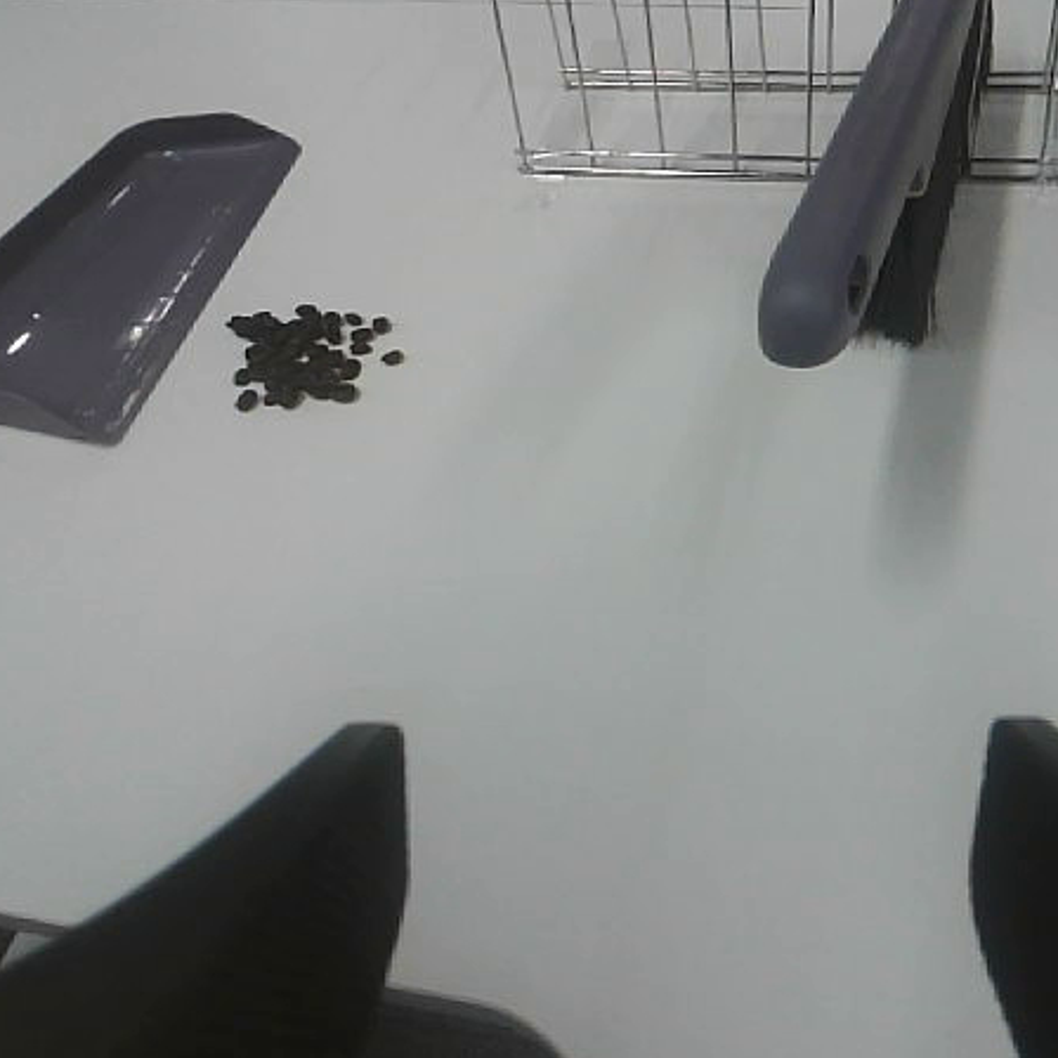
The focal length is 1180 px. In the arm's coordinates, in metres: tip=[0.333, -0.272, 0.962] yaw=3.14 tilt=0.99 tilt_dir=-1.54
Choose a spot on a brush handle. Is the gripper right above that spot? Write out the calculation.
Brush handle: pixel (863, 173)
Where the gripper would land: below the picture
Gap right in the picture ≈ 0.054 m
Gap up in the picture ≈ 0.246 m
Picture right, in the arm's axes = (cos(yaw), sin(yaw)) = (cos(3.14), sin(3.14)) = (-1.000, 0.002)
Picture up, in the arm's axes = (-sin(yaw), cos(yaw)) = (-0.002, -1.000)
Move = gap right * picture right + gap up * picture up = 0.054 * (-1.000, 0.002) + 0.246 * (-0.002, -1.000) = (-0.054, -0.246) m
Target = tip + move = (0.333, -0.272) + (-0.054, -0.246) = (0.279, -0.518) m
Length of the move = sqrt((-0.054)^2 + (-0.246)^2) = 0.252 m
Lined up (within 0.02 m)? 0.252 >= 0.02, so no
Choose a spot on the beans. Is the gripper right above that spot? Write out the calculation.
Beans: pixel (305, 360)
Where the gripper would land: below the picture
Gap right in the picture ≈ -0.171 m
Gap up in the picture ≈ 0.313 m
Picture right, in the arm's axes = (cos(yaw), sin(yaw)) = (cos(3.14), sin(3.14)) = (-1.000, 0.002)
Picture up, in the arm's axes = (-sin(yaw), cos(yaw)) = (-0.002, -1.000)
Move = gap right * picture right + gap up * picture up = -0.171 * (-1.000, 0.002) + 0.313 * (-0.002, -1.000) = (0.170, -0.313) m
Target = tip + move = (0.333, -0.272) + (0.170, -0.313) = (0.503, -0.585) m
Length of the move = sqrt(0.170^2 + (-0.313)^2) = 0.356 m
Lined up (within 0.02 m)? 0.356 >= 0.02, so no
